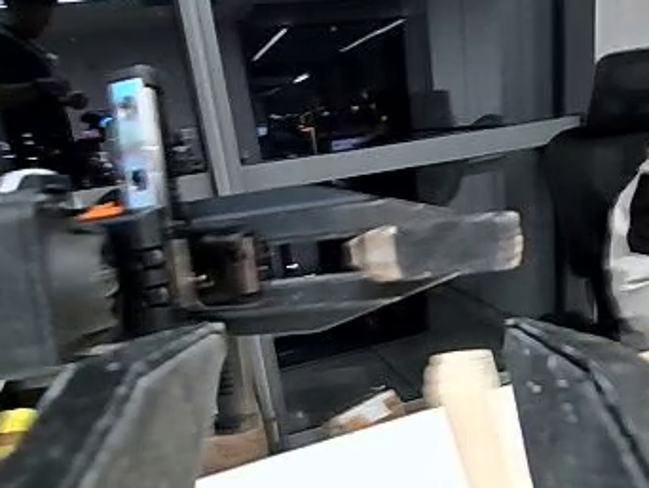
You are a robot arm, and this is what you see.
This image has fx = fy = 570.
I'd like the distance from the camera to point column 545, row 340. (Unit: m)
Approximately 0.083 m

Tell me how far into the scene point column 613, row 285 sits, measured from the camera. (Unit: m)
Approximately 0.994 m

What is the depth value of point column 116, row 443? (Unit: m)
Approximately 0.063 m

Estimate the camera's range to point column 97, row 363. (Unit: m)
Approximately 0.074 m

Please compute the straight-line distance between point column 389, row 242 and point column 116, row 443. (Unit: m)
Approximately 0.081 m

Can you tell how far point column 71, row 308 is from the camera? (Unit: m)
Approximately 0.139 m

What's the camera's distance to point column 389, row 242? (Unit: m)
Approximately 0.131 m

